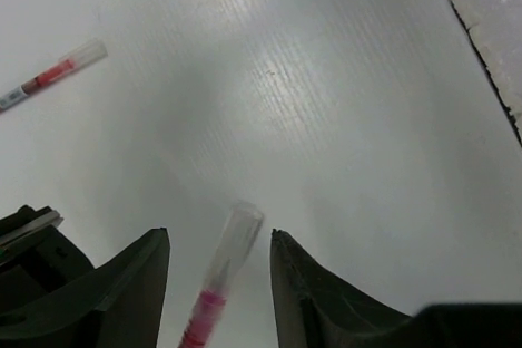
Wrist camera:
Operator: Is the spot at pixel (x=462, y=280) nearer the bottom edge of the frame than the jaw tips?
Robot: Yes
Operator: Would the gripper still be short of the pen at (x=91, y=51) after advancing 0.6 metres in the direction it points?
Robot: No
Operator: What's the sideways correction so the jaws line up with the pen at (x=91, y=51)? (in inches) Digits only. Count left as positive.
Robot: 4.4
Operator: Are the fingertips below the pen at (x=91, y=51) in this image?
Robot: Yes
